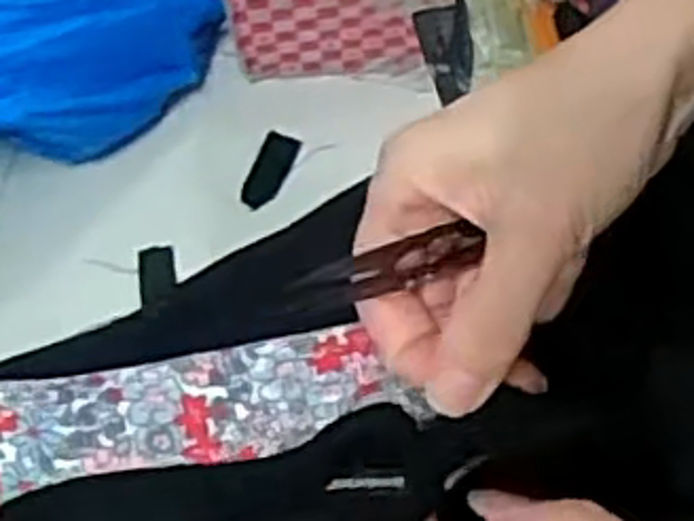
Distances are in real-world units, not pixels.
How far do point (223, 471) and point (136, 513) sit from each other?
2.8 cm

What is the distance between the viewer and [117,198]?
868 mm

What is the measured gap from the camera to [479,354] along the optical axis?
31.3 centimetres

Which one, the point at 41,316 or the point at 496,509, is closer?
the point at 496,509

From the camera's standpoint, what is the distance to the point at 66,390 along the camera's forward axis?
367 mm

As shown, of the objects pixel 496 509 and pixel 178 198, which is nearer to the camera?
pixel 496 509

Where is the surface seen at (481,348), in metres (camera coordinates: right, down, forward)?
(0.036, 0.024, 0.313)

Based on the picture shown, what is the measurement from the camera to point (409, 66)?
0.893 meters

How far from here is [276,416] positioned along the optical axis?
358 mm

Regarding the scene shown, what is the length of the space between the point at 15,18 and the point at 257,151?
18.9cm

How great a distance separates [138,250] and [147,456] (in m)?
0.514

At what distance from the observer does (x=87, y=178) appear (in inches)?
34.38

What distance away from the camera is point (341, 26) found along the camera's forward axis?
2.775ft

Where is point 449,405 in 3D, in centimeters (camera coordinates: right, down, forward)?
(2.8, 4.0, 32.2)

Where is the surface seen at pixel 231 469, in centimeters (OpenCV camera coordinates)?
(-3.3, 6.1, 35.1)

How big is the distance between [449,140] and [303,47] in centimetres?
56.3

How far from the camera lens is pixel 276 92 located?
897 millimetres

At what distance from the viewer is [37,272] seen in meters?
0.850

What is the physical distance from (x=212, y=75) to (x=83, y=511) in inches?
22.96

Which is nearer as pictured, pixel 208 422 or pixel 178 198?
pixel 208 422

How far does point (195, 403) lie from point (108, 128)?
525 mm
